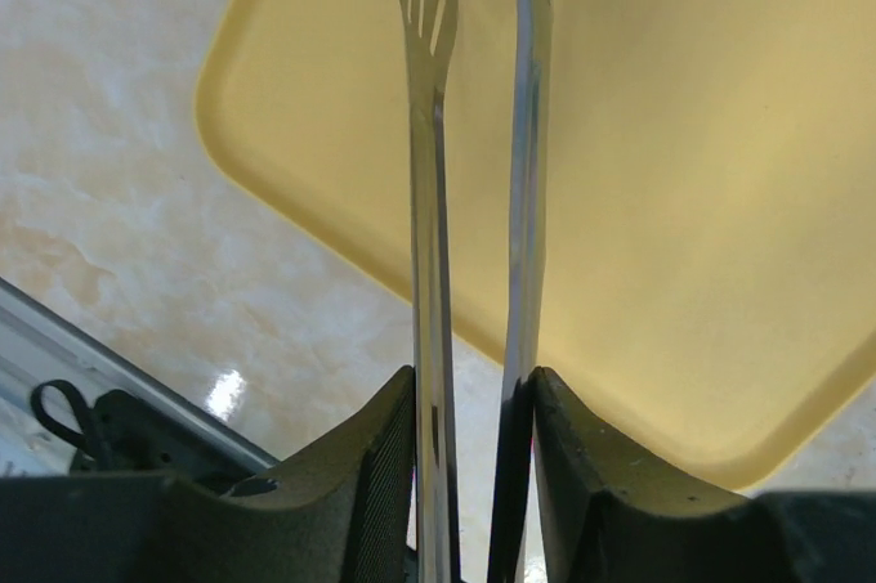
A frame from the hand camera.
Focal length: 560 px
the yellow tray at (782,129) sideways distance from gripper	right by 0.119m
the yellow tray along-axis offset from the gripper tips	0.111m
